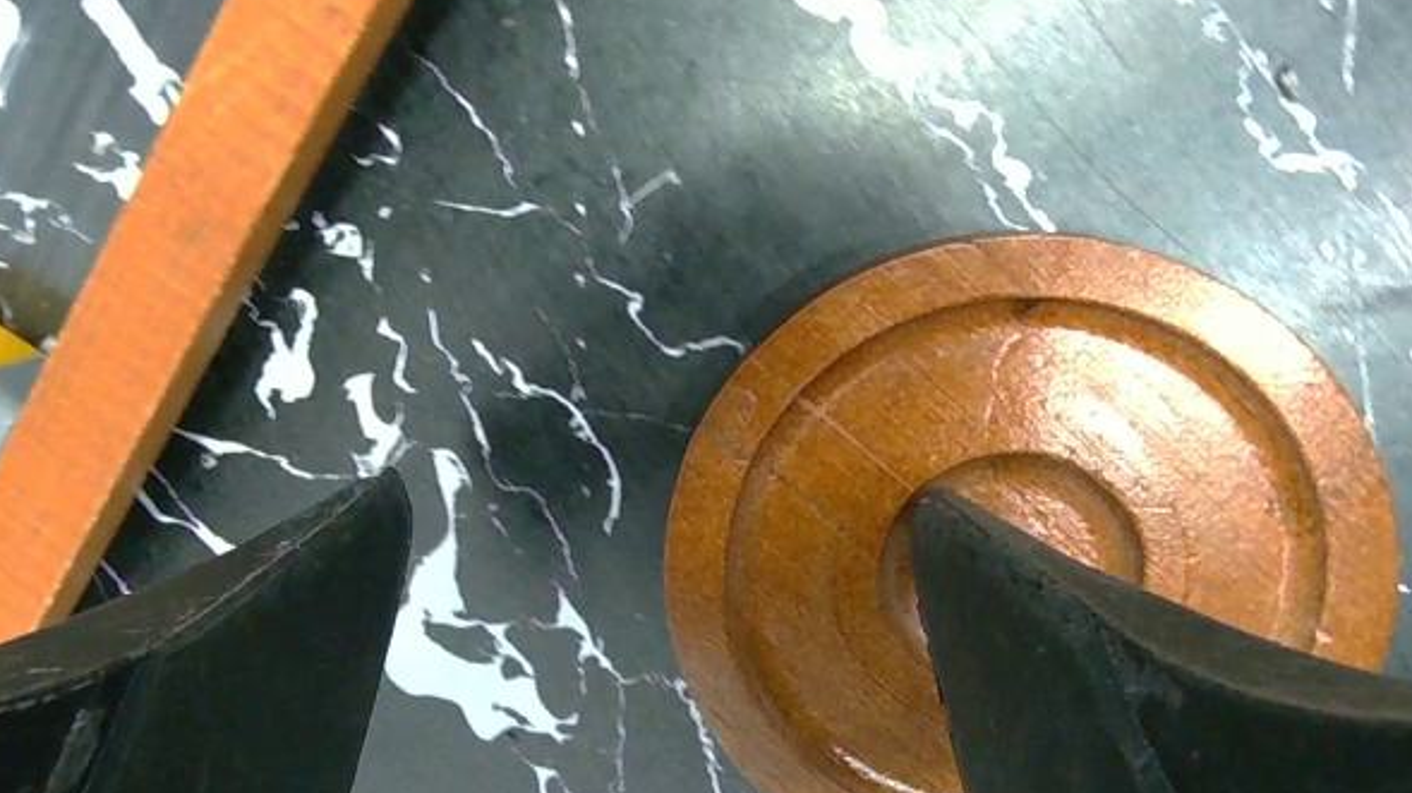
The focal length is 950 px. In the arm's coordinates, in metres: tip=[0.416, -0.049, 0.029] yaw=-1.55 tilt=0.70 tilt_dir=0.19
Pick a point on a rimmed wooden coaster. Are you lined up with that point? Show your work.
Rimmed wooden coaster: at (1084, 384)
Spot straight below the gripper: (657, 502)
Offset right in the image ≈ 0.064 m
Offset up in the image ≈ 0.021 m
Image right, in the arm's axes = (cos(yaw), sin(yaw)) = (cos(-1.55), sin(-1.55)) = (0.021, -1.000)
Image up, in the arm's axes = (-sin(yaw), cos(yaw)) = (1.000, 0.021)
Move = offset right × image right + offset up × image up = 0.064 × (0.021, -1.000) + 0.021 × (1.000, 0.021) = (0.022, -0.064) m
New position = tip + move = (0.416, -0.049) + (0.022, -0.064) = (0.438, -0.113) m
Distance to move = √(0.022² + (-0.064)²) = 0.068 m
Lined up (within 0.02 m)? 0.068 ≥ 0.02, so no
